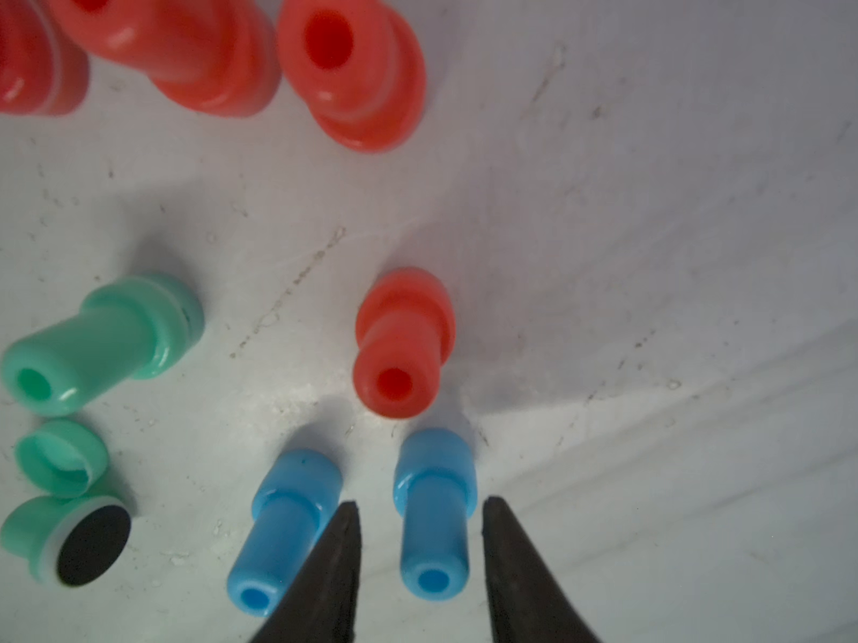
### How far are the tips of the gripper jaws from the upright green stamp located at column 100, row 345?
approx. 87 millimeters

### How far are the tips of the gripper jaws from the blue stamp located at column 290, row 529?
approx. 40 millimeters

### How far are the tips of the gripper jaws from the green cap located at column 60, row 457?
approx. 134 millimeters

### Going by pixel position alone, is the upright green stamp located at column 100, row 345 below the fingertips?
no

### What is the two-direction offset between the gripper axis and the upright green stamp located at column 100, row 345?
74 millimeters to the left and 44 millimeters up

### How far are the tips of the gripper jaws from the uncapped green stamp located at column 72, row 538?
approx. 119 millimeters

